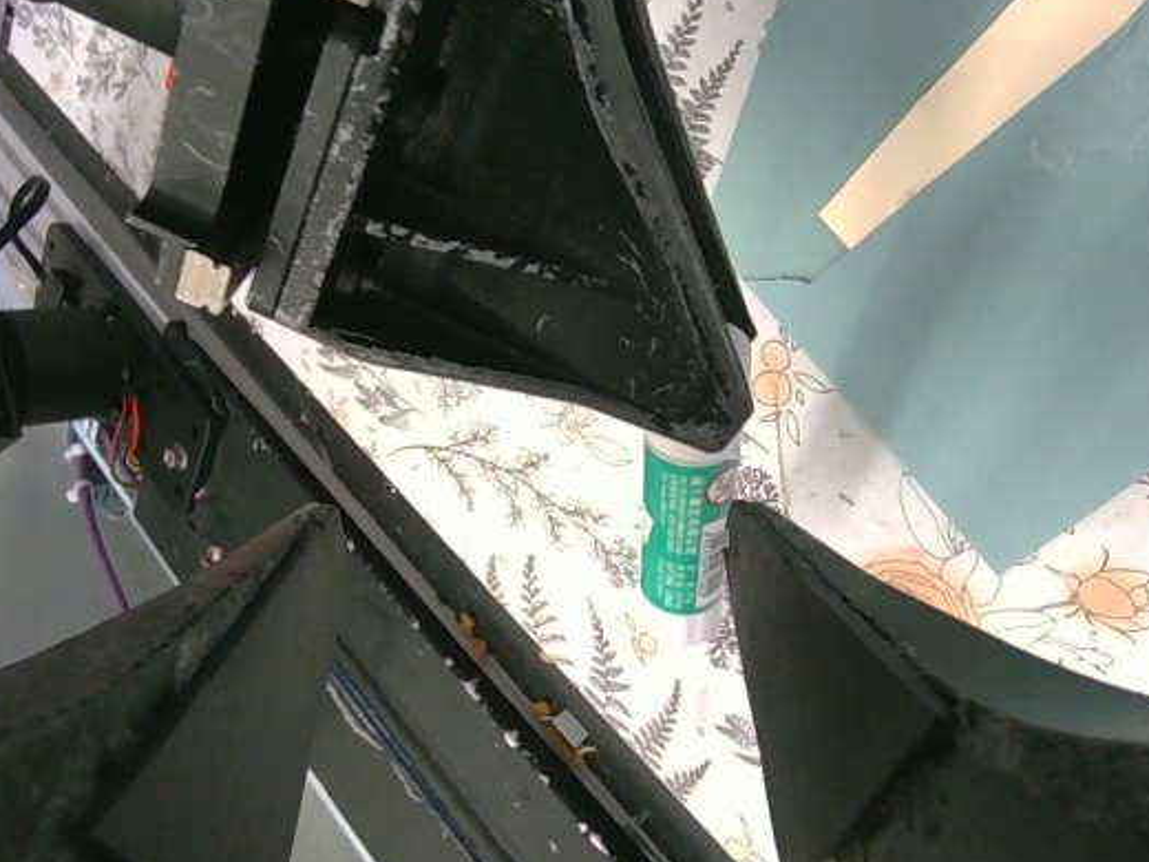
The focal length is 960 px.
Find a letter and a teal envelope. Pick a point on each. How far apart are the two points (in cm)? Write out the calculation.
Letter: at (1030, 38), depth ≈ 23.1 cm
Teal envelope: at (1139, 261), depth ≈ 22.2 cm
Gap in the image plane ≈ 6.0 cm
Depth gap = 23.1 - 22.2 = 0.9 cm
Total distance = √(gap in the image plane² + depth gap²) = √(6.0² + 0.9²) = 6.1 cm
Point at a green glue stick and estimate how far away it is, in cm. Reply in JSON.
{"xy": [675, 533], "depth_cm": 19.1}
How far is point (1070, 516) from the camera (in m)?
0.239
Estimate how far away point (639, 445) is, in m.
0.324
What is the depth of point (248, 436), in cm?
47.2
